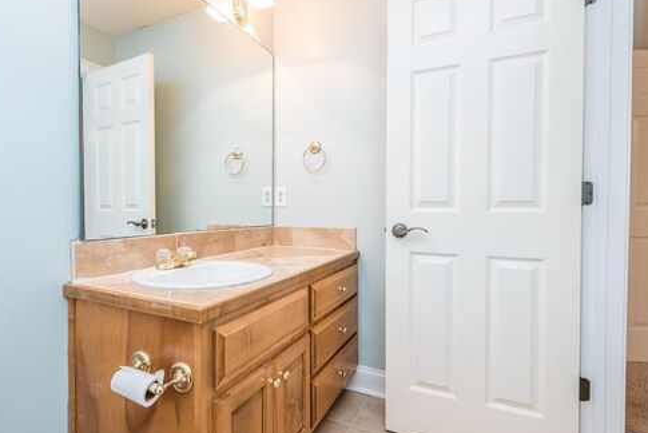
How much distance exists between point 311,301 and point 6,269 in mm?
942

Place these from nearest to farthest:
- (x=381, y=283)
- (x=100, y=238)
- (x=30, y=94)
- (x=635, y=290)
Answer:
(x=30, y=94) → (x=100, y=238) → (x=381, y=283) → (x=635, y=290)

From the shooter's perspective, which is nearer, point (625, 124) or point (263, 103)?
point (625, 124)

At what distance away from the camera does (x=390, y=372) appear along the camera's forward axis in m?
1.51

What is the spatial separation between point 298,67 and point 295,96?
0.17m

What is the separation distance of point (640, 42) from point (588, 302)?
2147 mm

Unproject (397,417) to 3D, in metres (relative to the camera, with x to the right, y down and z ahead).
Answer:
(0.32, 0.90, 1.49)

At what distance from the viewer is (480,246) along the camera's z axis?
138 centimetres

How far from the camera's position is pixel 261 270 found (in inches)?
46.9

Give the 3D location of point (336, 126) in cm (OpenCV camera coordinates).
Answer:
(6, -49, 184)

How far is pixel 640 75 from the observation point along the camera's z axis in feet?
7.57

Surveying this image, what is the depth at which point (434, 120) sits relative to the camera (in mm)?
1438

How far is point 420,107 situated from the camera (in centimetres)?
146

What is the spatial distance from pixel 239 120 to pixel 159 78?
52cm

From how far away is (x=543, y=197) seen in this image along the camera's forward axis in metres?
1.30

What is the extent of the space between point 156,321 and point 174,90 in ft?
3.24

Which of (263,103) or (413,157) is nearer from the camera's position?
(413,157)

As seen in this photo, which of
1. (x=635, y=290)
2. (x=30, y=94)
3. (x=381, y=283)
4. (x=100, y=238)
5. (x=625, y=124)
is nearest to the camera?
(x=30, y=94)

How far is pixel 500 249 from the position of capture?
1353 mm

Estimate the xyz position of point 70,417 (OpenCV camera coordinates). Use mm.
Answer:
(-780, 617, 957)

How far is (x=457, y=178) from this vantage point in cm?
140

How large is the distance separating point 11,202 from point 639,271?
3220 mm

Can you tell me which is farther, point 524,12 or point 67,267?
point 524,12
